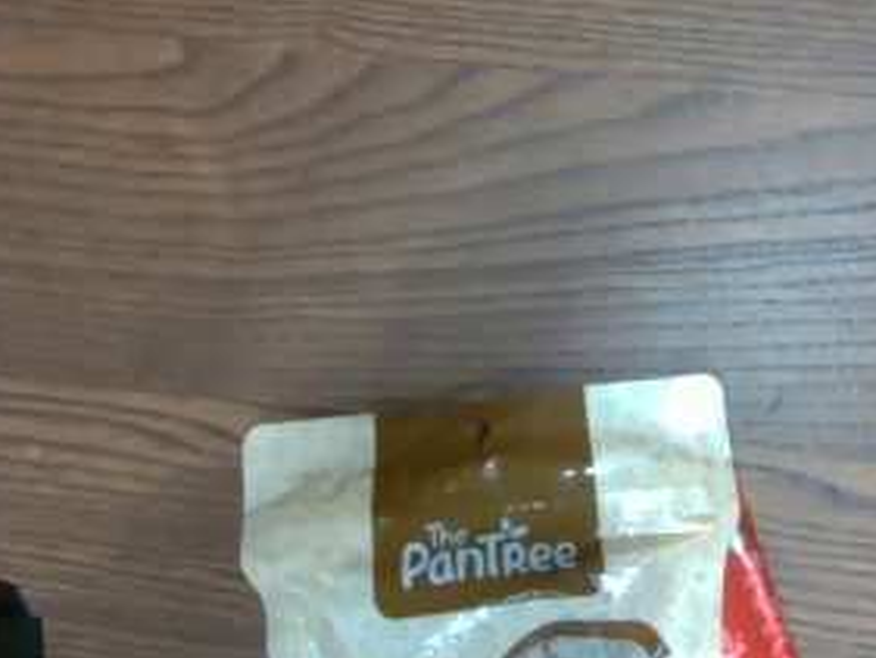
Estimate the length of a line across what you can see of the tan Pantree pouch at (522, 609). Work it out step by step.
Real size: about 14.2 cm
Endpoints: (266, 609), (718, 609)
Apparent size = 718 - 266 = 452 px
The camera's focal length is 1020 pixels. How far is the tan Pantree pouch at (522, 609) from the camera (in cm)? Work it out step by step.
Depth = focal length * real size / apparent size = 1020 * 14.2 / 452 = 32.0 cm
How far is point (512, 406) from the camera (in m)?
0.324
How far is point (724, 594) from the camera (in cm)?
32.1
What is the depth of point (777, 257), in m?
0.339
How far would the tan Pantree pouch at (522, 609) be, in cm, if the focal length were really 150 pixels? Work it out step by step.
Depth = focal length * real size / apparent size = 150 * 14.2 / 452 = 4.7 cm
